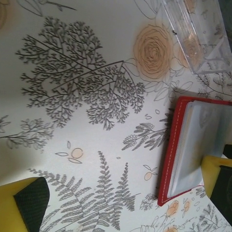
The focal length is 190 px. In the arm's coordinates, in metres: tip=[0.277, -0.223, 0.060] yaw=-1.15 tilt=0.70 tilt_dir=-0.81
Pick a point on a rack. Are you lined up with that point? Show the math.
Rack: at (195, 33)
Where the gripper would land if it went straight down: (95, 154)
Error right in the image ≈ 0.100 m
Error up in the image ≈ 0.086 m
Image right, in the arm's axes = (cos(yaw), sin(yaw)) = (cos(-1.15), sin(-1.15)) = (0.408, -0.913)
Image up, in the arm's axes = (-sin(yaw), cos(yaw)) = (0.913, 0.408)
Move = error right · image right + error up · image up = 0.100 · (0.408, -0.913) + 0.086 · (0.913, 0.408) = (0.119, -0.056) m
New position = tip + move = (0.277, -0.223) + (0.119, -0.056) = (0.396, -0.279) m
Length of the move = √(0.119² + (-0.056)²) = 0.132 m
Lined up (within 0.02 m)? 0.132 ≥ 0.02, so no
